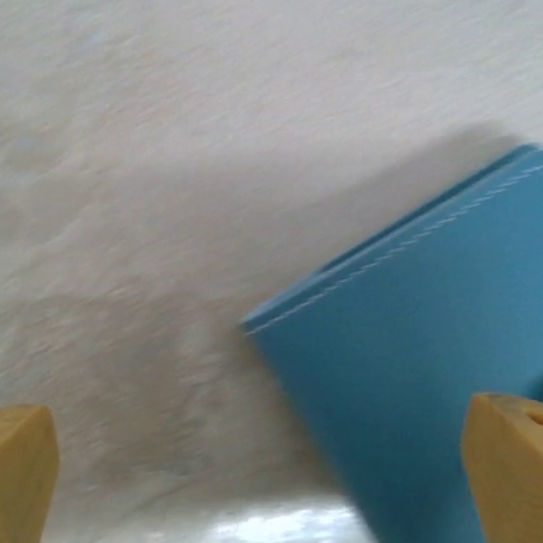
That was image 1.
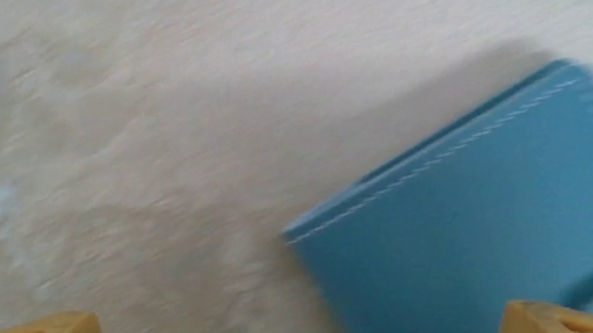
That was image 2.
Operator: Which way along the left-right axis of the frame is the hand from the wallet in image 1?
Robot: left
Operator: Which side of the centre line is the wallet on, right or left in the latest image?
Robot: right
